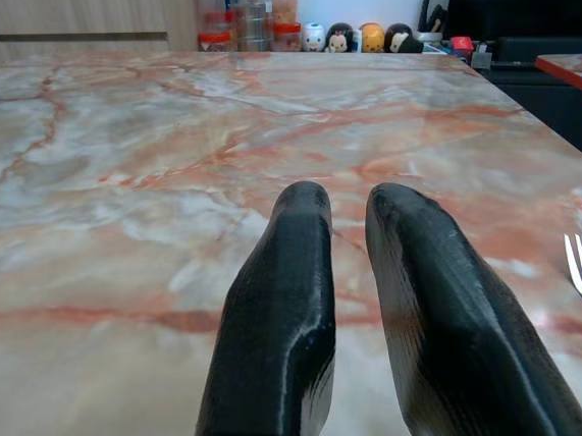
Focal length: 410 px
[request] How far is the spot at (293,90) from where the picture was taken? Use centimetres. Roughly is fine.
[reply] 60 cm.
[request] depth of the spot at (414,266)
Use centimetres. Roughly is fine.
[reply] 7 cm.
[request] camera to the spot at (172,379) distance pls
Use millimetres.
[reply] 187 mm.
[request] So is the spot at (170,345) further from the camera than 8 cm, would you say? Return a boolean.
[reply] True
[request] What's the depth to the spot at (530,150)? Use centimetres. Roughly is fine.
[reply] 41 cm.
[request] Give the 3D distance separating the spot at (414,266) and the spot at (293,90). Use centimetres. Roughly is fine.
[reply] 57 cm.
